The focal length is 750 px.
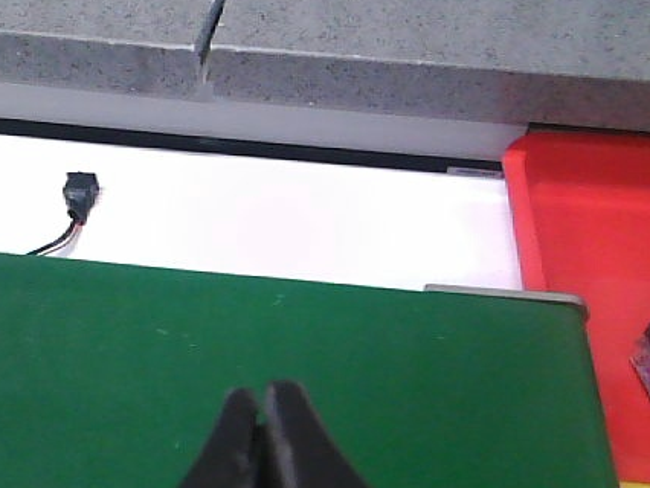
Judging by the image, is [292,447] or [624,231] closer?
[292,447]

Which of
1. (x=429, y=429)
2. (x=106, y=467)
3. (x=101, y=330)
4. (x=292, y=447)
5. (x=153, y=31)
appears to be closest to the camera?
(x=292, y=447)

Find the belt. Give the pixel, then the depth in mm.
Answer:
(80, 366), 339 mm

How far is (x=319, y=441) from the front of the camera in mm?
95

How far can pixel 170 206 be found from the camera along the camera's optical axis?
0.515 metres

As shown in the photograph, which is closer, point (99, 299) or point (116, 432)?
point (116, 432)

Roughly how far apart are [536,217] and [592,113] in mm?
76

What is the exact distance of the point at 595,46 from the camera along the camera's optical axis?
1.655 feet

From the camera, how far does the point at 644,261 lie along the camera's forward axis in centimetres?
50.7

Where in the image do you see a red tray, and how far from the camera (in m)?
(627, 243), 0.518 m

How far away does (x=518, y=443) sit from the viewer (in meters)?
0.330

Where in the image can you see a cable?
[80,197]

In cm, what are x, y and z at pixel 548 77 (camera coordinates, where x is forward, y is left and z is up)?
(48.2, -13.7, 10.3)

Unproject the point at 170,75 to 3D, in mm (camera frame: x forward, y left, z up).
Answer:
(495, 103, 113)

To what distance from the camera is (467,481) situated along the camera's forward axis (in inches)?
12.44

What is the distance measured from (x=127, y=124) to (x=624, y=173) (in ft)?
1.165

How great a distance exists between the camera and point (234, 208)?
51.8cm

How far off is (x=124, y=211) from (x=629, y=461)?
33.6 centimetres

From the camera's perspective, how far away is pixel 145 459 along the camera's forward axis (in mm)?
311
